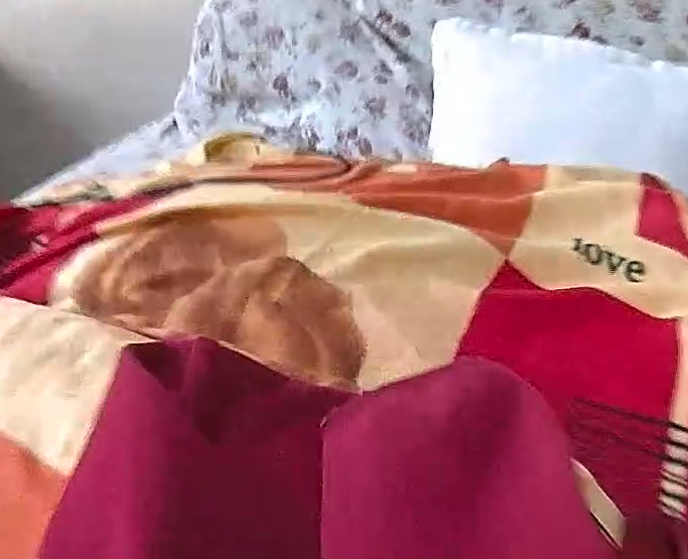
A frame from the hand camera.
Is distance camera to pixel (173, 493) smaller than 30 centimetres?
Yes.
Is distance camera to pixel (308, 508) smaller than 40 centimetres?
Yes.
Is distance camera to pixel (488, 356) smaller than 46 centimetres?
Yes.
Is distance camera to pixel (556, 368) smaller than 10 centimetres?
No.
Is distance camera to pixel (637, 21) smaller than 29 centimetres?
No.
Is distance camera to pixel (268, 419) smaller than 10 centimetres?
No.
